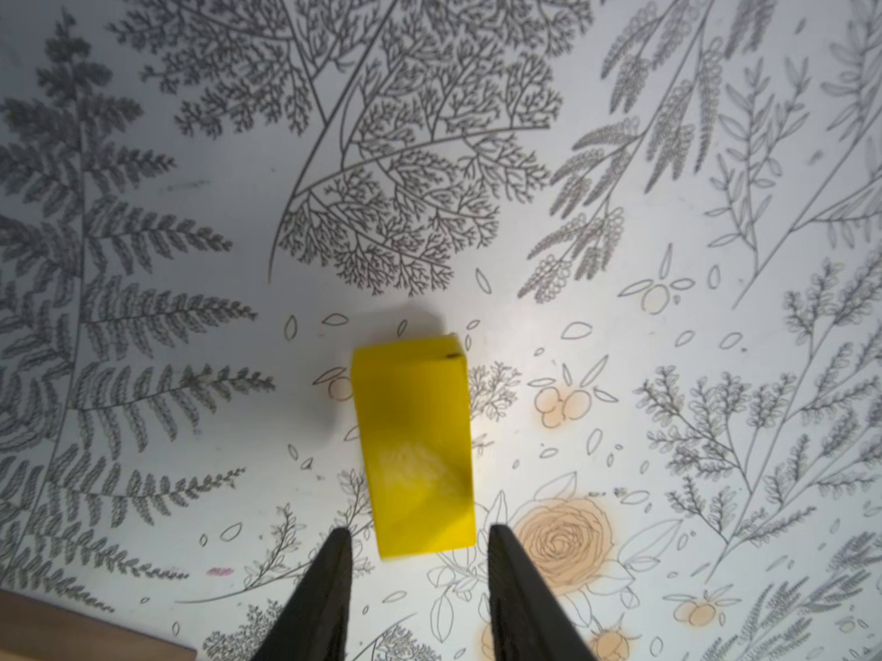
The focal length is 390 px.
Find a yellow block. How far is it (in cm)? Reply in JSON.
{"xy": [418, 446], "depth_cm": 9.7}
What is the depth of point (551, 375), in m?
0.115
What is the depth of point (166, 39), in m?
0.085
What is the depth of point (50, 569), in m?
0.119
